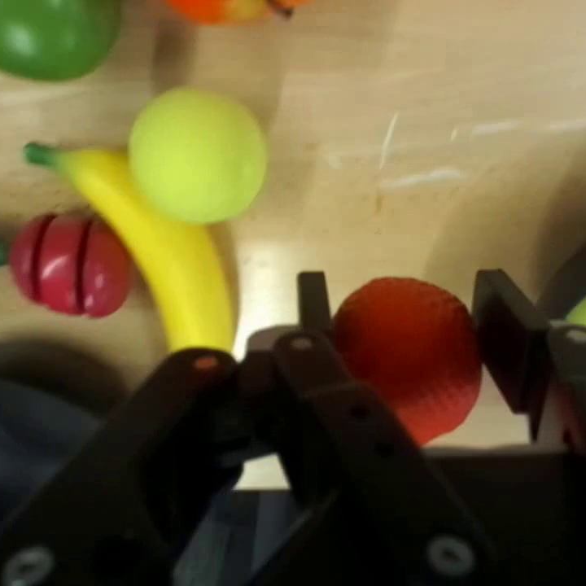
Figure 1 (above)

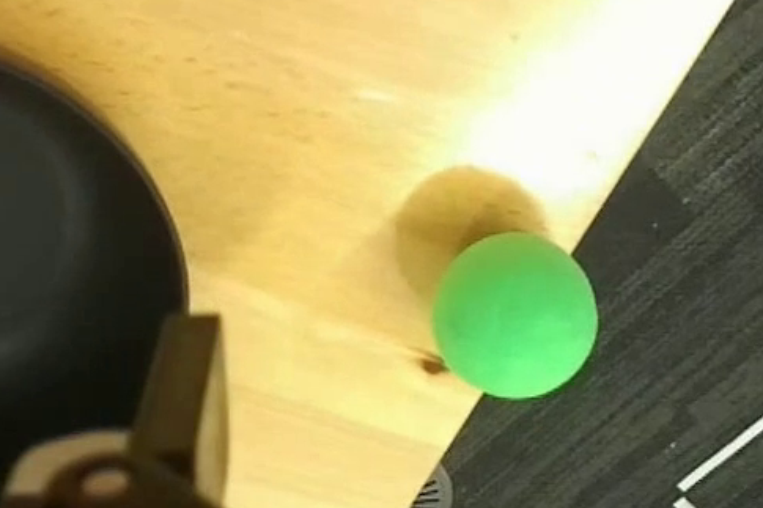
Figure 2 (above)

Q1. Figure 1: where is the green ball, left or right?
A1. left

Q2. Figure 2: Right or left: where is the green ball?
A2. right

